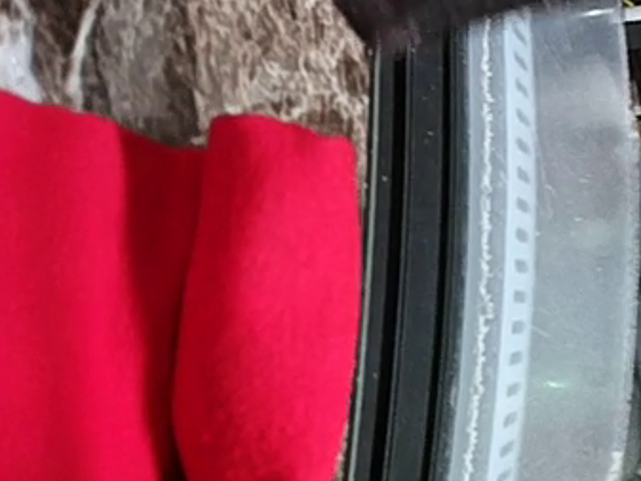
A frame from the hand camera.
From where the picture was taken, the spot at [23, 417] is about 6.1 centimetres away.
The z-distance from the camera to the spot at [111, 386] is 7.2 centimetres.
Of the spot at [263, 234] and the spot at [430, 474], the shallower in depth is the spot at [263, 234].
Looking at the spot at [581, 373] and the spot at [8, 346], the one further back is the spot at [581, 373].
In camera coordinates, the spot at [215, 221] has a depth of 7.7 centimetres.
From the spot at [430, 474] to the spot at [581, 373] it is 19.3 centimetres.
